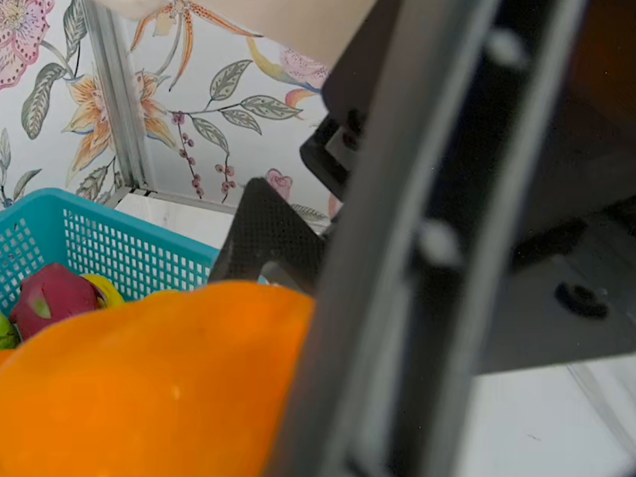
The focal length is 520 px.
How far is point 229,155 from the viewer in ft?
2.578

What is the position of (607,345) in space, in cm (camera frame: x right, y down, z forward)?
(5.1, 1.7, 11.3)

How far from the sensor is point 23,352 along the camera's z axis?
68mm

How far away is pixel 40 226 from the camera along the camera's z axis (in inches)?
24.27

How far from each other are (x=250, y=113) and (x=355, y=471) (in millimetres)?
723

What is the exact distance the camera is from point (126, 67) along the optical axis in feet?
2.412

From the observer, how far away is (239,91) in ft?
2.341

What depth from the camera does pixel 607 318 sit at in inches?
4.26

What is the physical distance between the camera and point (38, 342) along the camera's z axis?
0.228ft

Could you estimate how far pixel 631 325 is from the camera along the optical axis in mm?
107

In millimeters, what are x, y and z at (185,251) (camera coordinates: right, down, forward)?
(-142, 12, 543)

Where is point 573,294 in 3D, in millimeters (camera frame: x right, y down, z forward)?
(45, 8, 109)

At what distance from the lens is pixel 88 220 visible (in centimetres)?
60.0
